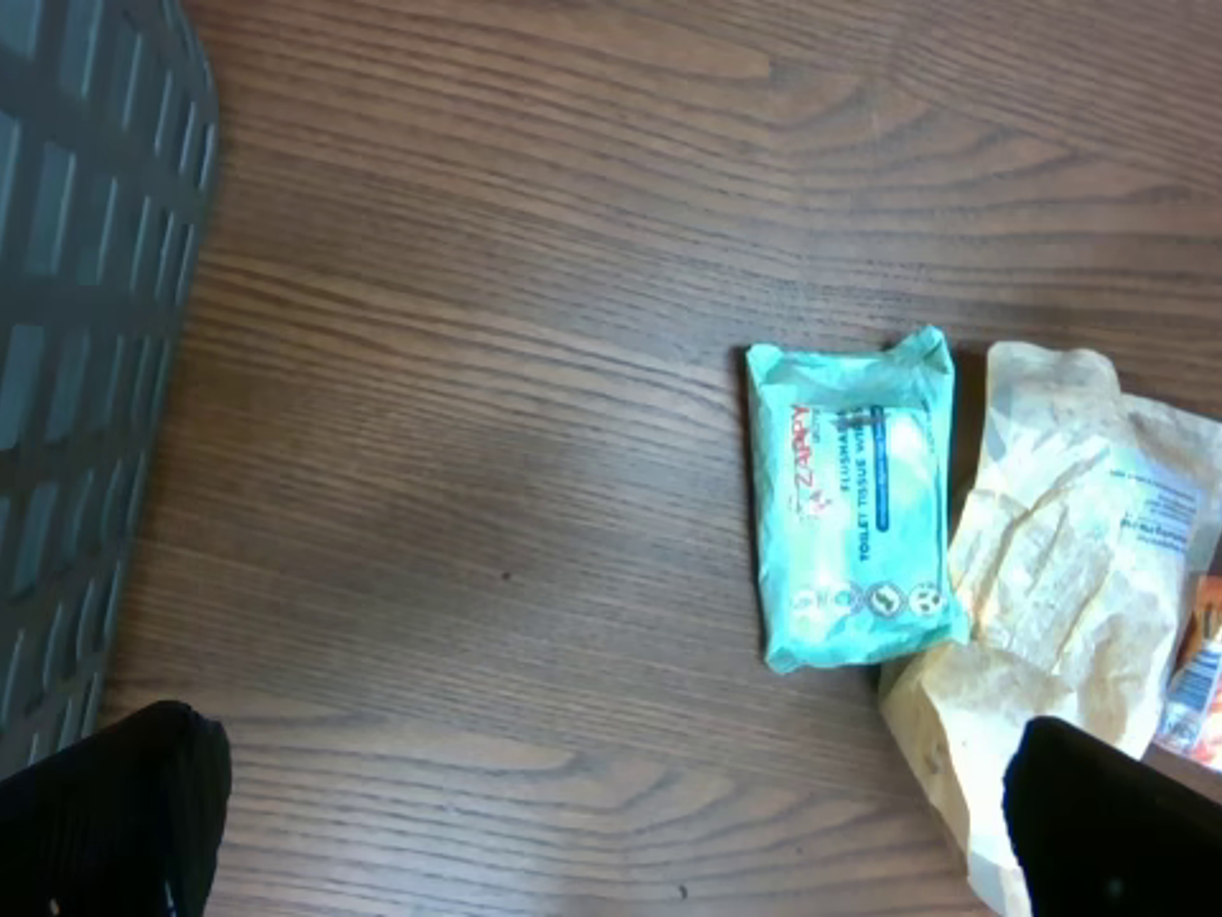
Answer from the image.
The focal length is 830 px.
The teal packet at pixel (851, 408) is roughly 7 centimetres across.
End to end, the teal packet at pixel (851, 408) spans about 12 centimetres.
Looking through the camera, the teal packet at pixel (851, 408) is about 31 centimetres away.
